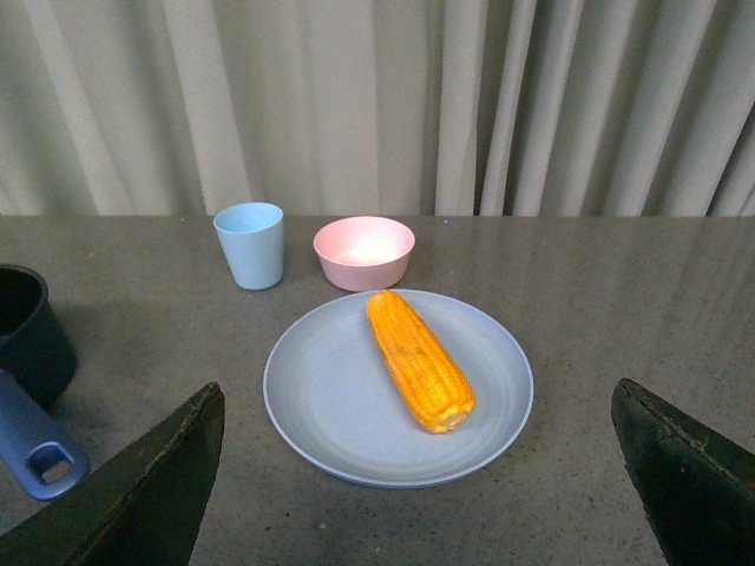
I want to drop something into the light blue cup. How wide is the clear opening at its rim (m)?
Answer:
0.071
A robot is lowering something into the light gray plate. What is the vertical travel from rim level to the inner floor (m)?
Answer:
0.024
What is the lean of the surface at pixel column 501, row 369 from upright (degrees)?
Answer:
60
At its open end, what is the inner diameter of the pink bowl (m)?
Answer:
0.113
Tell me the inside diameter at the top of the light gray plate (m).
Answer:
0.214
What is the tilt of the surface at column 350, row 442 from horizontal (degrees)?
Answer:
1
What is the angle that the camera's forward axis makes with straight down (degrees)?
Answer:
57
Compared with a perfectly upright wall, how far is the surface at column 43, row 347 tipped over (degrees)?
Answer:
3
